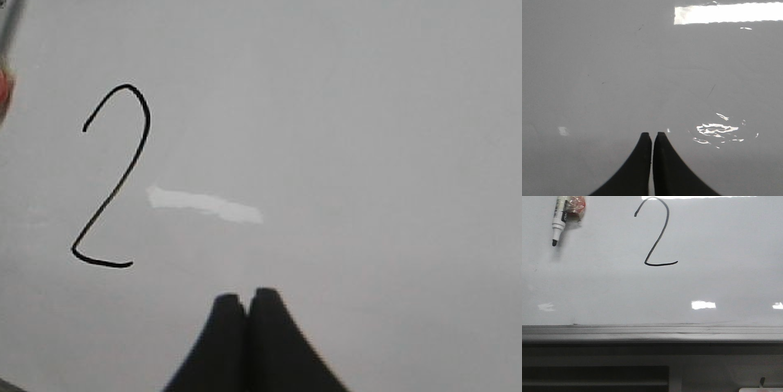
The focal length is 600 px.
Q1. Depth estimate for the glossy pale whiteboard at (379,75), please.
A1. From the viewpoint of this photo, the glossy pale whiteboard at (379,75) is 259 mm away.

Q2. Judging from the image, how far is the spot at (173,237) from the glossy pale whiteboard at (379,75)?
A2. The distance from the spot at (173,237) to the glossy pale whiteboard at (379,75) is 124 mm.

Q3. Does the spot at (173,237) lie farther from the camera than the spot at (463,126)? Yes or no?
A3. yes

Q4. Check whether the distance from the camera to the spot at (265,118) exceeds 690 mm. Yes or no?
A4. no

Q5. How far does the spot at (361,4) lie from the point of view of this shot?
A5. The estimated depth of the spot at (361,4) from the camera is 268 mm.

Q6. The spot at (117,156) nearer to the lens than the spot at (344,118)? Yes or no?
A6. no

